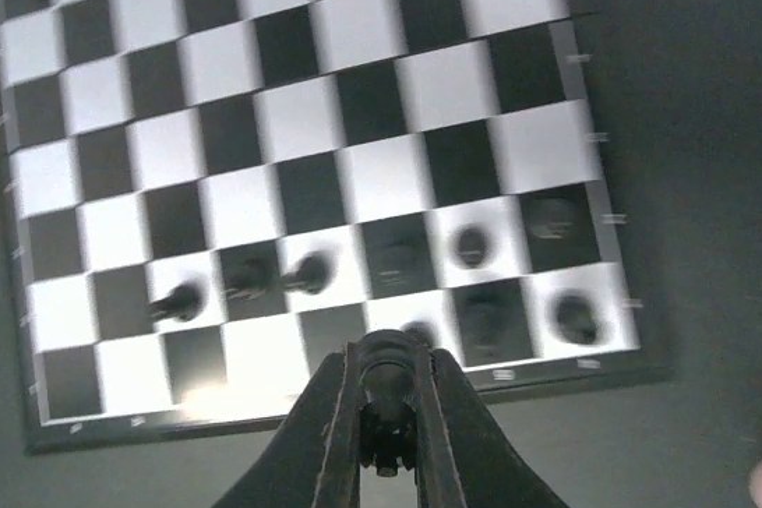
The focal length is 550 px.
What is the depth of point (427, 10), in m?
0.222
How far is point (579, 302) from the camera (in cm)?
20.2
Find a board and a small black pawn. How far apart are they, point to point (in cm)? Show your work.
Board: pixel (346, 80), depth ~ 22.7 cm
Small black pawn: pixel (183, 303), depth ~ 22.8 cm
Offset in the image plane ~ 11.6 cm
Depth offset = 22.8 - 22.7 = 0.1 cm
Straight-line distance = sqrt(offset in the image plane**2 + depth offset**2) = sqrt(11.6**2 + 0.1**2) = 11.6 cm
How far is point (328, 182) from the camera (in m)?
0.225
